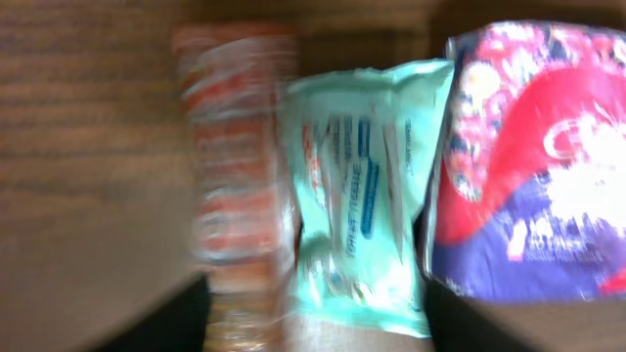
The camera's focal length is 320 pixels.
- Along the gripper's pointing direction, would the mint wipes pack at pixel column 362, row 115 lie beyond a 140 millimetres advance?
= no
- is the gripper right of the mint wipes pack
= no
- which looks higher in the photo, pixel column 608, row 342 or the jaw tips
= the jaw tips
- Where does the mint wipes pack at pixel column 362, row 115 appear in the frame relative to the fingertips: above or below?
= above
